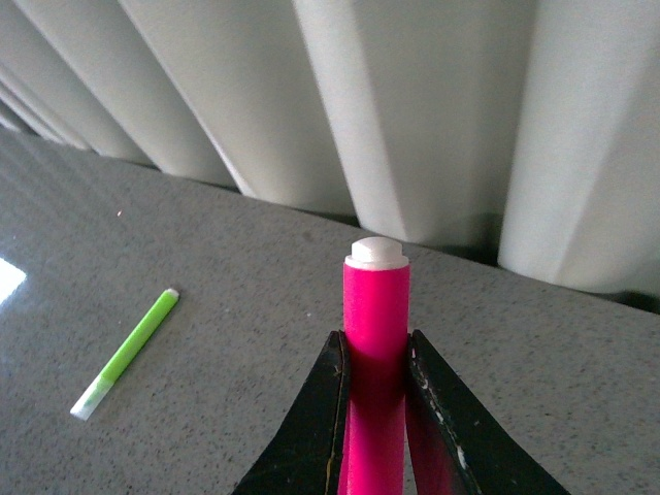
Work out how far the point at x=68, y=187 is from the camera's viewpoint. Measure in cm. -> 55.3
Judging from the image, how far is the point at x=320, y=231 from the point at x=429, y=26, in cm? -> 21.8
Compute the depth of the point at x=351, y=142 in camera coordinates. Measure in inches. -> 11.9
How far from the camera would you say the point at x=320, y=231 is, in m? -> 0.411
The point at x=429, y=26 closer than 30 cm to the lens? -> Yes
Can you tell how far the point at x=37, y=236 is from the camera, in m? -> 0.514
